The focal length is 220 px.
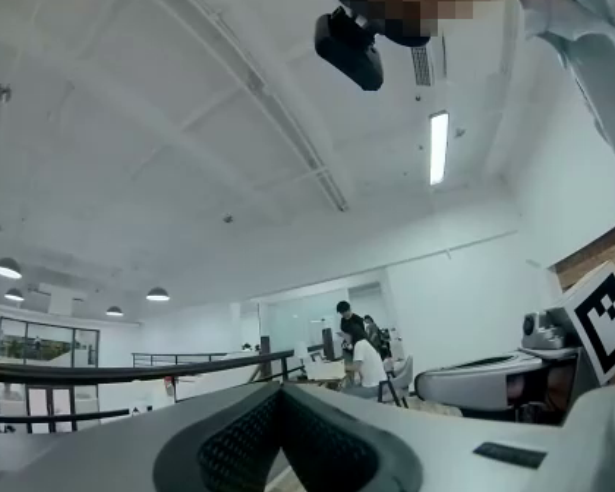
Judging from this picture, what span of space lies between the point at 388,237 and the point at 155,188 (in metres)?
4.024

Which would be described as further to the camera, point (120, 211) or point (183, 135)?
point (120, 211)

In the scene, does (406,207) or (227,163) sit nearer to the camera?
(227,163)

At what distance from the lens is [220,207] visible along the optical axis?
3.905 metres

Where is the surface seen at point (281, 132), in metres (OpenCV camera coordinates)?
(-0.280, -1.340, 2.473)

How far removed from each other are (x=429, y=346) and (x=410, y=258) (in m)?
1.510

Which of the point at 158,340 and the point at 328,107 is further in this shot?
the point at 158,340

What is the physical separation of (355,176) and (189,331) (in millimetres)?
5375

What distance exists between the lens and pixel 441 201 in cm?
369.2

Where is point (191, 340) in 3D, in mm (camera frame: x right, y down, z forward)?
(-3044, 2464, 5004)

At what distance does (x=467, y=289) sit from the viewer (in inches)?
128.32

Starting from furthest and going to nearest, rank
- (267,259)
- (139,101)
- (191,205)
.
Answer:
(267,259) → (191,205) → (139,101)

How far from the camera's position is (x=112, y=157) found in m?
2.350

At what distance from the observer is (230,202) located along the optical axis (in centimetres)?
384.8

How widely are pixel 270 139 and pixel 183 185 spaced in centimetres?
157.6

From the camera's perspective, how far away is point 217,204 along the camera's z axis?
3.795 meters

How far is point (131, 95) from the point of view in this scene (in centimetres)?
174.5

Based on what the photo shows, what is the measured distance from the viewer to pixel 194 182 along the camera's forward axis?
3.171 metres

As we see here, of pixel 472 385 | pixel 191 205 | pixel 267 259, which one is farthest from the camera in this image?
pixel 267 259

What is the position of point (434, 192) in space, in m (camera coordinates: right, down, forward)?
(2.296, -0.994, 3.781)

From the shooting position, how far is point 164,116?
6.927ft

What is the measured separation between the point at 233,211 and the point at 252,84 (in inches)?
98.46

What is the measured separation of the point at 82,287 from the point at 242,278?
16.296 ft
